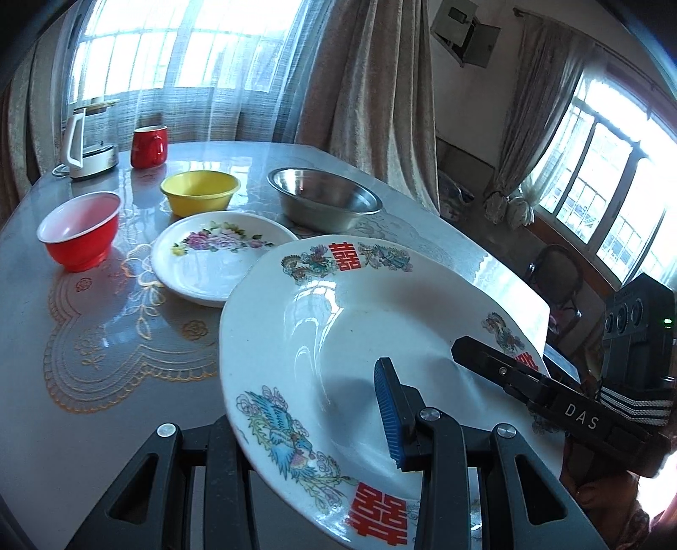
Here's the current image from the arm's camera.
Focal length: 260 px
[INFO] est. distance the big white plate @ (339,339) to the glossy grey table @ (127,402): 15.2 centimetres
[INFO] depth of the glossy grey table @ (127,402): 12.1 centimetres
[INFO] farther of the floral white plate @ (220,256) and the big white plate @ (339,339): the floral white plate
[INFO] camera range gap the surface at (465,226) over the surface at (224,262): 183.2 centimetres
